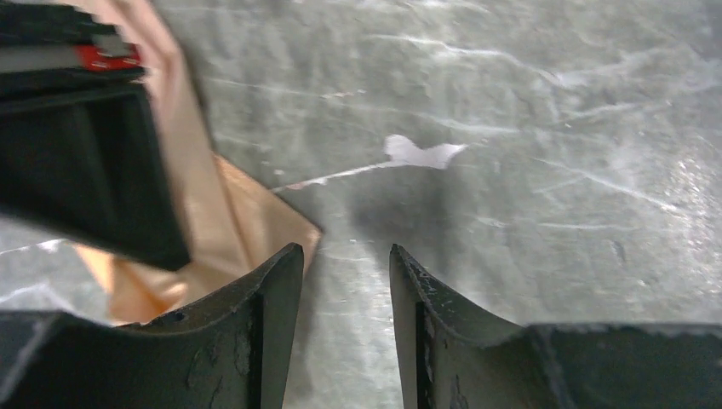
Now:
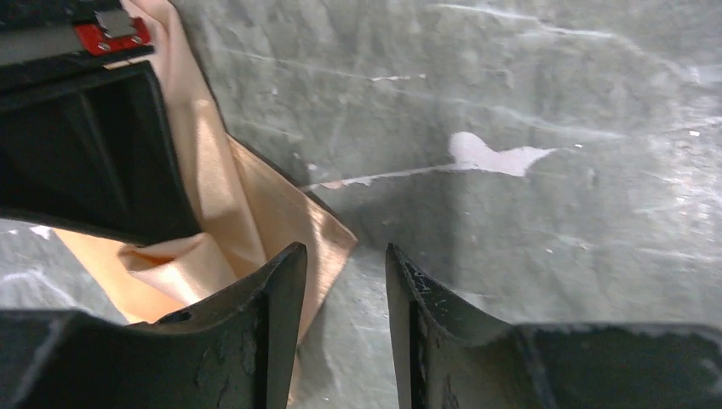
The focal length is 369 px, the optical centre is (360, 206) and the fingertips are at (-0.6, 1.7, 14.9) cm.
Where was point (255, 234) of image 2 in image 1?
[233, 233]
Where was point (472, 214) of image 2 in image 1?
[408, 203]
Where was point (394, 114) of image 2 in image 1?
[341, 124]
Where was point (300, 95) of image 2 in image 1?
[267, 112]
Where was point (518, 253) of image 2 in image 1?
[447, 235]
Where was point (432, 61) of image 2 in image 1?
[368, 80]
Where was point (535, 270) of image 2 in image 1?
[461, 249]
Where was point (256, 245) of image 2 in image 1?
[237, 246]
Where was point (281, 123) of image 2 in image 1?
[253, 136]
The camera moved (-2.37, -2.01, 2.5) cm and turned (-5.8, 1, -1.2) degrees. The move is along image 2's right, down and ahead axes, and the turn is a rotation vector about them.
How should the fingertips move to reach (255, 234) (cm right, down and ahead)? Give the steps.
Same point in image 1: (233, 233)
Lens distortion: small
Corrected for the turn = (233, 233) rotated by (5.8, -1, 1.2) degrees = (226, 193)
Disparity in y = 193 - 234 = -41 px
Pixels from centre = 193 - 206 = -13 px
Depth = (focal length * move down - pixels from centre * move ahead) / disparity = (369 * (-2.01) - (-13) * 2.5) / (-41) = (-741.69 - (-32.5)) / (-41) = -709.19 / (-41) = 17.3 cm
Right of the camera = (x - centre x) * depth / focal length = (255 - 360) * 17.3 / 369 = -4.9 cm
Down from the camera = (y - centre y) * depth / focal length = (234 - 206) * 17.3 / 369 = 1.3 cm
Offset = (right, down, depth) - fingertips = (-4.9, 1.3, 17.3) - (-0.6, 1.7, 14.9) = (-4.3, -0.4, 2.4) cm
Would closing now pinch that exact spot? no
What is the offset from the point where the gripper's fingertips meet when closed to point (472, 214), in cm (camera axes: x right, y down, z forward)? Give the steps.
Same point in image 1: (408, 203)
Lens distortion: small
Corrected for the turn = (408, 203) rotated by (5.8, -1, 1.2) degrees = (402, 166)
Disparity in x = 402 - 472 = -70 px
Pixels from centre = 402 - 360 = 42 px
Depth = (focal length * move right - pixels from centre * move ahead) / disparity = (369 * (-2.37) - 42 * 2.5) / (-70) = (-874.53 - 105) / (-70) = -979.53 / (-70) = 14.0 cm
Right of the camera = (x - centre x) * depth / focal length = (472 - 360) * 14.0 / 369 = 4.2 cm
Down from the camera = (y - centre y) * depth / focal length = (214 - 206) * 14.0 / 369 = 0.3 cm
Offset = (right, down, depth) - fingertips = (4.2, 0.3, 14.0) - (-0.6, 1.7, 14.9) = (4.8, -1.4, -0.9) cm
Would closing now pinch that exact spot? maybe
